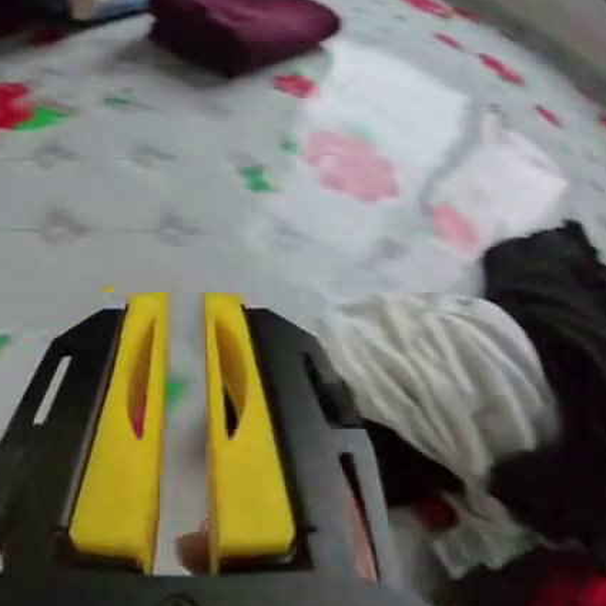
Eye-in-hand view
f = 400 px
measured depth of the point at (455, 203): 64.7 cm.
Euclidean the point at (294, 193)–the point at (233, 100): 23.1 cm.
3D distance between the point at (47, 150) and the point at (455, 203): 63.3 cm.
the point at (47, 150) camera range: 46.5 cm.
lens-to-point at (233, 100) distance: 62.9 cm.
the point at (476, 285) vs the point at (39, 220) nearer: The point at (39, 220).
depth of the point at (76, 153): 47.5 cm.
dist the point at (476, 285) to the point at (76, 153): 58.9 cm.
